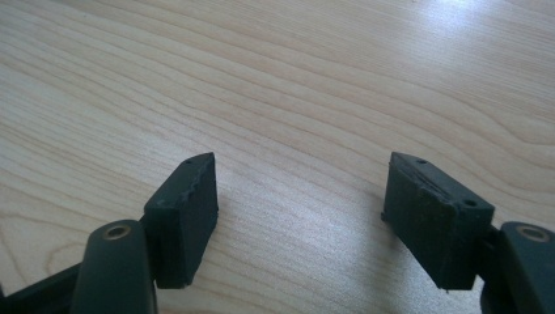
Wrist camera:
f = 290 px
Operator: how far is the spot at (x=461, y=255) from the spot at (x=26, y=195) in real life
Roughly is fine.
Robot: 15 cm
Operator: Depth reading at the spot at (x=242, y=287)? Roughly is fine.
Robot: 9 cm
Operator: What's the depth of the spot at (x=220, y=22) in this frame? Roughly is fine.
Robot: 16 cm
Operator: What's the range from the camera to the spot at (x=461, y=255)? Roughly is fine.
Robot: 6 cm
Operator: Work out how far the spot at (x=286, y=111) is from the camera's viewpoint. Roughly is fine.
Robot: 13 cm
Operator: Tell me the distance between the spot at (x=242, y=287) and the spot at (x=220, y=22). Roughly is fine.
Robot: 14 cm
